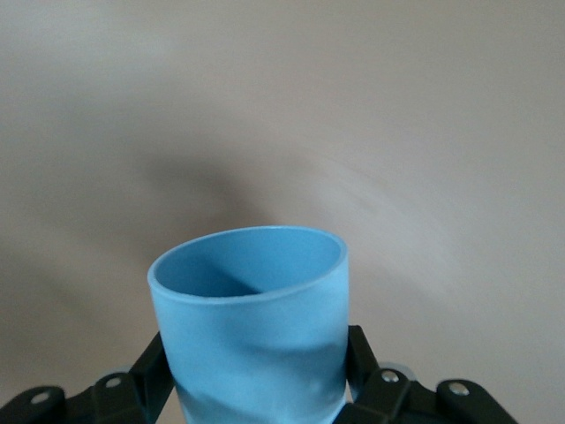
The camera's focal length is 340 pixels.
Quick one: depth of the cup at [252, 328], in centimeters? 10.8 cm
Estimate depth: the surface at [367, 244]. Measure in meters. 0.280 m
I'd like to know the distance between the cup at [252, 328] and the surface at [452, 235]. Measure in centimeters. 22.7 cm
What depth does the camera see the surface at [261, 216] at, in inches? 11.0 in
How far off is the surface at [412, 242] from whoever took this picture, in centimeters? 28.0 cm
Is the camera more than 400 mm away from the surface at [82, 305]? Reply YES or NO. NO
